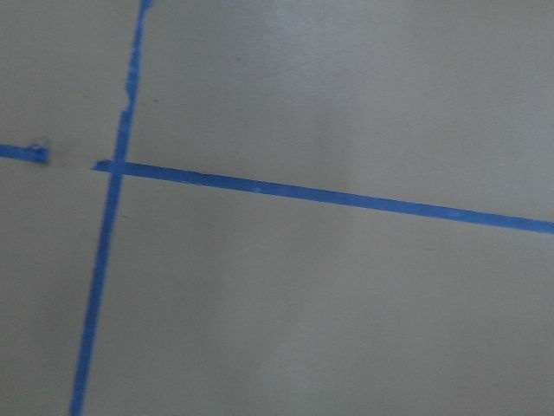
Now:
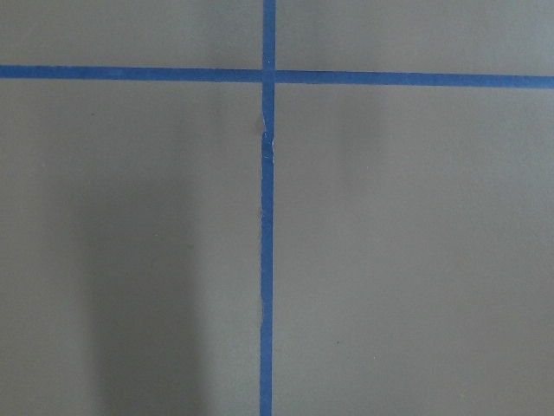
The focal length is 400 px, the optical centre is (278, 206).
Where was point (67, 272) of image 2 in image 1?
[381, 397]
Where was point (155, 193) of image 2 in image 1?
[471, 329]
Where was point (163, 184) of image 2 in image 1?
[479, 320]
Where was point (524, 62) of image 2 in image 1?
out of view
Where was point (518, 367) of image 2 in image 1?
out of view
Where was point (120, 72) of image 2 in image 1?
[456, 213]
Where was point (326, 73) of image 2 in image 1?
out of view
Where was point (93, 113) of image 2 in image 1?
[426, 248]
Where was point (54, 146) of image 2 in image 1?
[388, 274]
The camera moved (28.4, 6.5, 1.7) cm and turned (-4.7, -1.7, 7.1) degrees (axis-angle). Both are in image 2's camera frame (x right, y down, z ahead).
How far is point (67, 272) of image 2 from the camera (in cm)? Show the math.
In image 1: (381, 397)
Lens distortion: small
With the camera's turn undone = (381, 397) rotated by (4.7, 1.7, -7.1) degrees = (410, 345)
Disparity in x = 410 - 67 = 343 px
Pixels from centre = 410 - 278 = 132 px
Depth = (focal length * move right - pixels from centre * move ahead) / disparity = (400 * 28.4 - 132 * 1.7) / 343 = (11360 - 224.4) / 343 = 11135.6 / 343 = 32.5 cm
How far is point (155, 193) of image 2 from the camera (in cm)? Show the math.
In image 1: (471, 329)
Lens distortion: small
With the camera's turn undone = (471, 329) rotated by (4.7, 1.7, -7.1) degrees = (494, 270)
Disparity in x = 494 - 155 = 339 px
Pixels from centre = 494 - 278 = 216 px
Depth = (focal length * move right - pixels from centre * move ahead) / disparity = (400 * 28.4 - 216 * 1.7) / 339 = (11360 - 367.2) / 339 = 10992.8 / 339 = 32.4 cm
